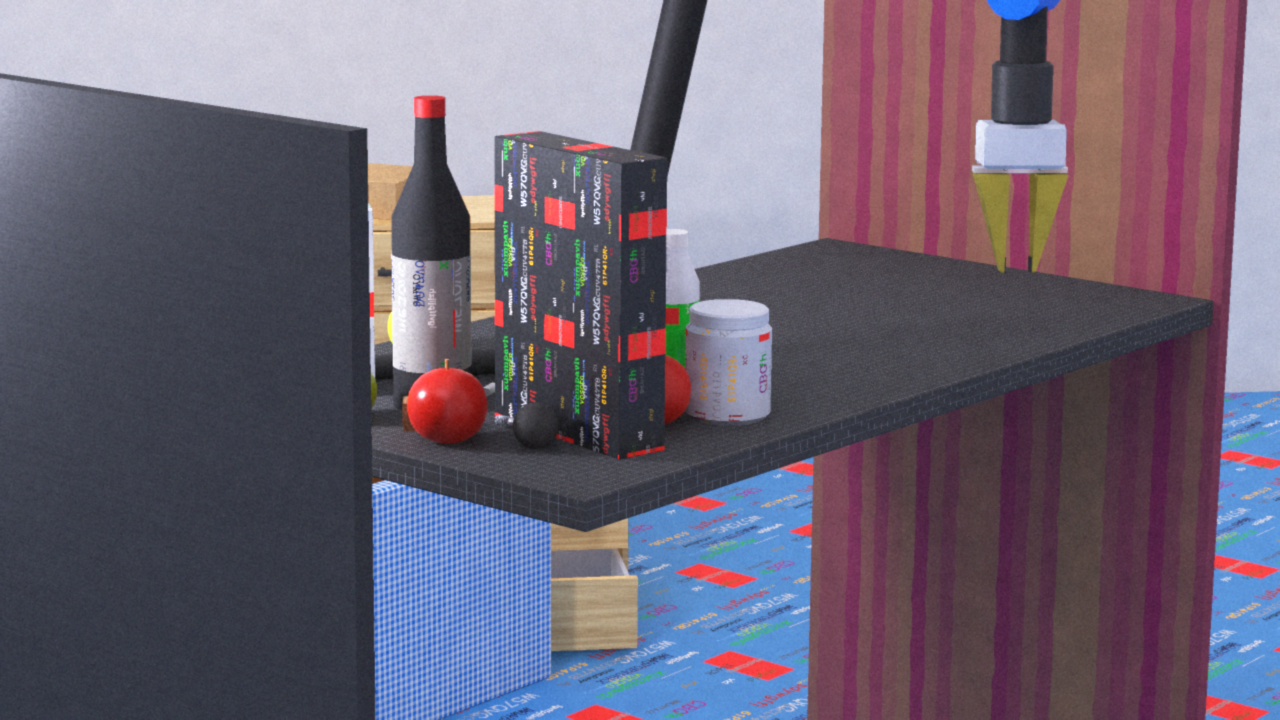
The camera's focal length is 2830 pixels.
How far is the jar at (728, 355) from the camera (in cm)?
271.8
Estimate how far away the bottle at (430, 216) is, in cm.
270.6
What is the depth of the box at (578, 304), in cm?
260.7
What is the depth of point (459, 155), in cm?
601.9
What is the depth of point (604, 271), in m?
2.552
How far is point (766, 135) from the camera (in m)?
6.105
